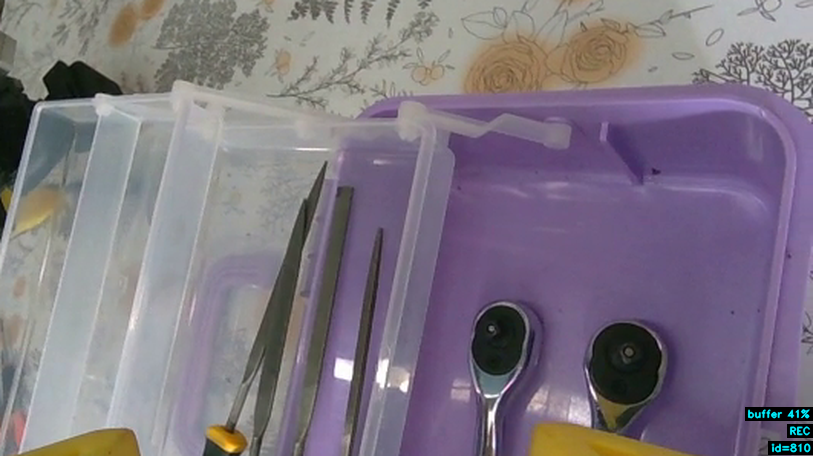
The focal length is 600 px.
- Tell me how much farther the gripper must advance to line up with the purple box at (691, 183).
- 139 mm.
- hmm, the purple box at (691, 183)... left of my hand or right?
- Right.
